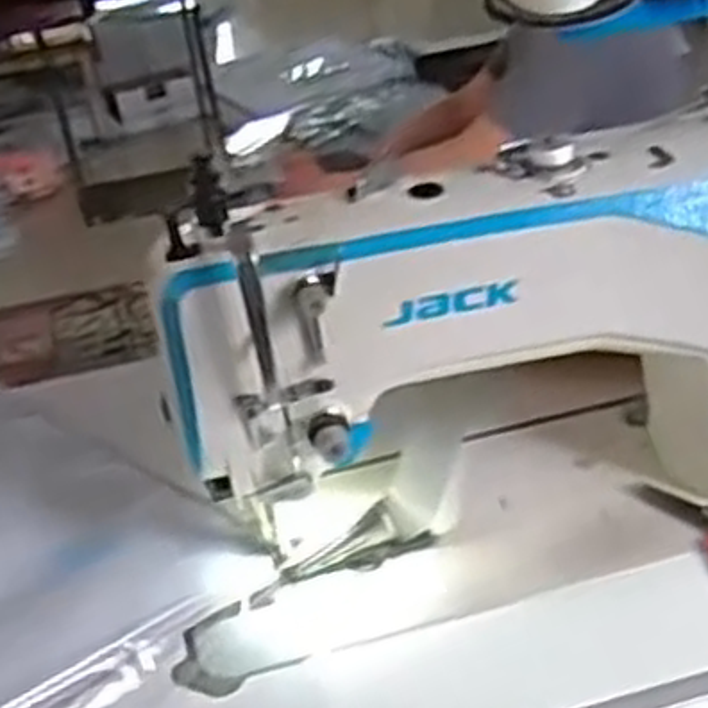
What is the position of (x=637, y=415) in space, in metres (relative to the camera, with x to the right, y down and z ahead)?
(0.204, 0.044, 0.823)

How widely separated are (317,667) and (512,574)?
138 mm

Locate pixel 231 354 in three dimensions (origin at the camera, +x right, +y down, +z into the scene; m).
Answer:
(-0.063, 0.001, 0.607)

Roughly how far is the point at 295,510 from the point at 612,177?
0.298 metres

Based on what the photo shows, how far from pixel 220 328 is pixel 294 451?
0.085m

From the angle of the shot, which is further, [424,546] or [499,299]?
[424,546]

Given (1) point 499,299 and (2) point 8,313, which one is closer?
(1) point 499,299

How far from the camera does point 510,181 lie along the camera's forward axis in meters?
0.635

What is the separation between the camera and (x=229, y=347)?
605mm

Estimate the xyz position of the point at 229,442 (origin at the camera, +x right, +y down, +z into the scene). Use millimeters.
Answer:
(-68, 49, 643)

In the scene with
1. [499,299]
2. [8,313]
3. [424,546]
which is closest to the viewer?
[499,299]

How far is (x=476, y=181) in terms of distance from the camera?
0.638 metres

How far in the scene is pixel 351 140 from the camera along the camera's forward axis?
2942mm

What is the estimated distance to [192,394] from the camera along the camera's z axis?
62.3 cm

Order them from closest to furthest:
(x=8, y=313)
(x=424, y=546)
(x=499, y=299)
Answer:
(x=499, y=299) < (x=424, y=546) < (x=8, y=313)

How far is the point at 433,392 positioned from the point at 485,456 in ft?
0.189

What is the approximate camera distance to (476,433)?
2.717ft

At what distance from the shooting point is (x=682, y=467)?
2.509ft

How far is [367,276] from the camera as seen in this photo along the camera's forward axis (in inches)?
23.66

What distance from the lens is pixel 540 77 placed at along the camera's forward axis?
1977 millimetres

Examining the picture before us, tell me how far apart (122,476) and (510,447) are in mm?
272

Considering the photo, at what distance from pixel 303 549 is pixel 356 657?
3.99 inches
